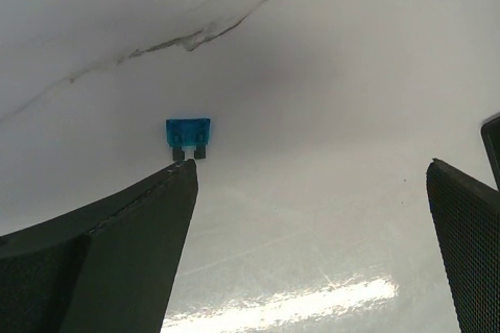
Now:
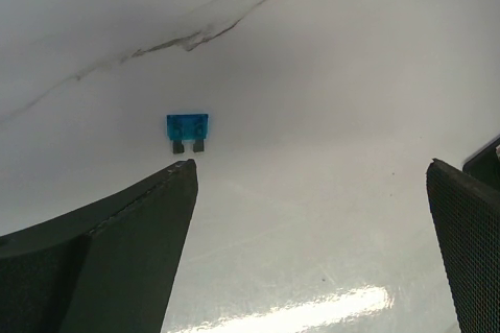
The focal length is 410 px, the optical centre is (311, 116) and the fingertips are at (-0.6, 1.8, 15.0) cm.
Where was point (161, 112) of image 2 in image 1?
[160, 117]
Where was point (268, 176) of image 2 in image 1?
[273, 184]
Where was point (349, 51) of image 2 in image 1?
[360, 51]
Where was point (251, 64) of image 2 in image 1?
[256, 65]
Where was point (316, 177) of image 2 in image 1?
[323, 185]
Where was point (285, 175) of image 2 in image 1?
[291, 182]
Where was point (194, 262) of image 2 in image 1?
[194, 274]
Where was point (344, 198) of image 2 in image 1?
[353, 206]
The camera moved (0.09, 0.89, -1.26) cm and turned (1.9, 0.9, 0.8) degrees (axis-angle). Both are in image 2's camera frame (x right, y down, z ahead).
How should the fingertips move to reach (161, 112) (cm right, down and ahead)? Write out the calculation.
In image 1: (160, 117)
Lens distortion: small
Corrected for the turn = (160, 117) rotated by (-1.9, -0.9, -0.8) degrees = (153, 133)
Parallax in y = 133 - 112 = 21 px
Pixels from centre = 133 - 116 = 17 px
Depth = (focal length * move down - pixels from centre * move ahead) / parallax = (410 * 0.89 - 17 * (-1.26)) / 21 = (364.9 - (-21.42)) / 21 = 386.32 / 21 = 18.4 cm
Right of the camera = (x - centre x) * depth / focal length = (161 - 311) * 18.4 / 410 = -6.7 cm
Down from the camera = (y - centre y) * depth / focal length = (112 - 116) * 18.4 / 410 = -0.2 cm
From the fingertips = (right, down, depth) - fingertips = (-6.7, -0.2, 18.4) - (-0.6, 1.8, 15.0) = (-6.1, -2.0, 3.4) cm
Would the fingertips close on that exact spot? no
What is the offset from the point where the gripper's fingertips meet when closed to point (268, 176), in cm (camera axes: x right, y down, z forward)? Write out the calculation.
In image 1: (273, 184)
Lens distortion: small
Corrected for the turn = (273, 184) rotated by (-1.9, -0.9, -0.8) degrees = (267, 199)
Parallax in y = 199 - 176 = 23 px
Pixels from centre = 199 - 116 = 83 px
Depth = (focal length * move down - pixels from centre * move ahead) / parallax = (410 * 0.89 - 83 * (-1.26)) / 23 = (364.9 - (-104.58)) / 23 = 469.48 / 23 = 20.4 cm
Right of the camera = (x - centre x) * depth / focal length = (268 - 311) * 20.4 / 410 = -2.1 cm
Down from the camera = (y - centre y) * depth / focal length = (176 - 116) * 20.4 / 410 = 3.0 cm
From the fingertips = (right, down, depth) - fingertips = (-2.1, 3.0, 20.4) - (-0.6, 1.8, 15.0) = (-1.5, 1.2, 5.4) cm
Would the fingertips close on that exact spot? no
